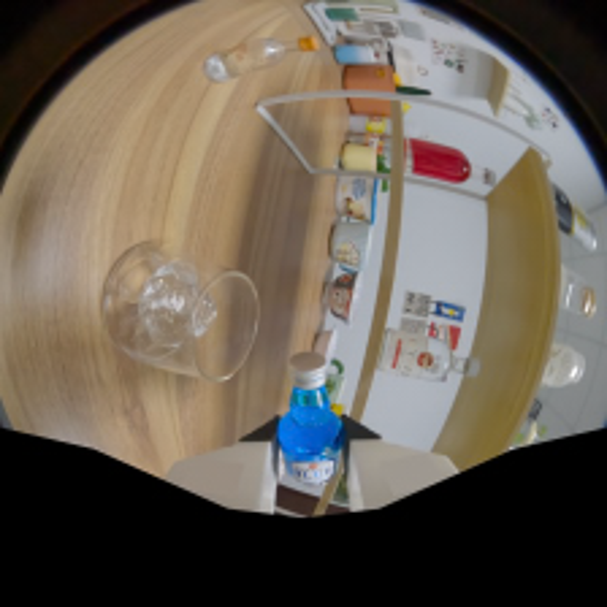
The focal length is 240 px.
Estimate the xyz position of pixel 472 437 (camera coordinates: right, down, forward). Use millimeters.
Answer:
(213, 167, 202)

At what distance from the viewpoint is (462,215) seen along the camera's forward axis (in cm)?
160.8

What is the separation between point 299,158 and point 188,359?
344 millimetres

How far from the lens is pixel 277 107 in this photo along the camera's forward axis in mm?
228

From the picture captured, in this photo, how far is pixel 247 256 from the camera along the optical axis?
0.864ft

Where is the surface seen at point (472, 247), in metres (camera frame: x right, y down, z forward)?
(1.452, -0.492, 1.605)

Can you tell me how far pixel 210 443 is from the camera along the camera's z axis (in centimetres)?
24.4

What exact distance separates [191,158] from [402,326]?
1.970 metres

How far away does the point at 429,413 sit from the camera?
1810 millimetres

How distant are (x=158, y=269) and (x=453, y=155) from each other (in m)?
0.245

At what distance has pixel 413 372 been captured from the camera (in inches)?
6.95

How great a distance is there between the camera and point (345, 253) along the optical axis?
0.566 meters

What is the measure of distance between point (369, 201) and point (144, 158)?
19.84 inches

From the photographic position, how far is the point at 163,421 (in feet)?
0.561

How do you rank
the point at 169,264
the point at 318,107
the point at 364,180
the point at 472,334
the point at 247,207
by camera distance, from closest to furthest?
the point at 169,264 → the point at 247,207 → the point at 318,107 → the point at 364,180 → the point at 472,334

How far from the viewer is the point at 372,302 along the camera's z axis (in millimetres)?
1939

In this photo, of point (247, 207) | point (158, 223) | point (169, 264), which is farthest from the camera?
point (247, 207)

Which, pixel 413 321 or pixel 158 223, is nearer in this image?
pixel 158 223

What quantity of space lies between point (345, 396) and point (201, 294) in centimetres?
218.6

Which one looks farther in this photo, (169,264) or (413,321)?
(413,321)

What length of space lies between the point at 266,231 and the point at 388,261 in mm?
182

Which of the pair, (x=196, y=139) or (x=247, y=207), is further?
(x=247, y=207)

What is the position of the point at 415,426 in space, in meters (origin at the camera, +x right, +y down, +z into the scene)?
(1.069, 1.160, 1.855)
